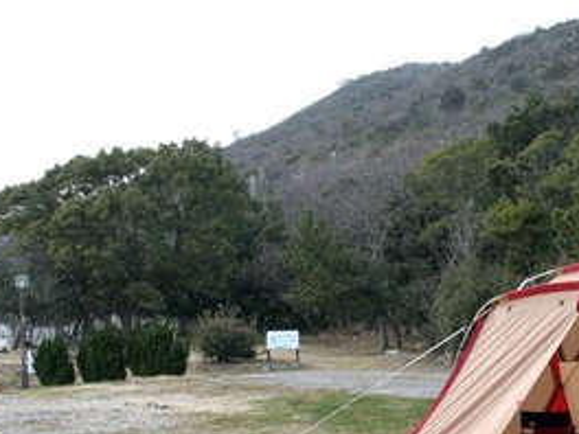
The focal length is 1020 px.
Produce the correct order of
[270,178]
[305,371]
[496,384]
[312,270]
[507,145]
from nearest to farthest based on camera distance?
[496,384] < [305,371] < [312,270] < [507,145] < [270,178]

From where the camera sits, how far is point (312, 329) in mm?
40467

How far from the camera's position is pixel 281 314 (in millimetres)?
41092

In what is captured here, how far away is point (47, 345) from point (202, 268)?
11677 millimetres

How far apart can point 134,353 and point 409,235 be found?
38.9 feet

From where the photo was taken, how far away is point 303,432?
12947mm

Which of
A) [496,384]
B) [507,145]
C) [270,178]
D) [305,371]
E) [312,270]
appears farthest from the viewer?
[270,178]

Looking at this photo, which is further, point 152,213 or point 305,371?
point 152,213

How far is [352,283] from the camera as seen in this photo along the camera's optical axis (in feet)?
103

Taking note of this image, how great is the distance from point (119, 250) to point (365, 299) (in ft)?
32.5

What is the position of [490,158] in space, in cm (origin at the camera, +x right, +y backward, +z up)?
(722, -3639, 210)

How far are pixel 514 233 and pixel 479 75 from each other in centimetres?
5076

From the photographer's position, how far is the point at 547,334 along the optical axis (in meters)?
7.17

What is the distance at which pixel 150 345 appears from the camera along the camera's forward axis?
87.9 feet

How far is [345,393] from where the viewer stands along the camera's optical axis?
18540 millimetres

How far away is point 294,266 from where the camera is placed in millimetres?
32172

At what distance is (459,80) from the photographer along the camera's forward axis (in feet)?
259

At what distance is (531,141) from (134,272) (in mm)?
15292

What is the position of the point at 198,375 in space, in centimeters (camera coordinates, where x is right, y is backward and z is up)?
(-227, -2584, -399)

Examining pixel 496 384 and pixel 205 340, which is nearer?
pixel 496 384

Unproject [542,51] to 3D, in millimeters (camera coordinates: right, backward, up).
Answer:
(18844, -75131, 12338)

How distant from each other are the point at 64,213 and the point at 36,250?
2.66 metres

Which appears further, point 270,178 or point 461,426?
point 270,178
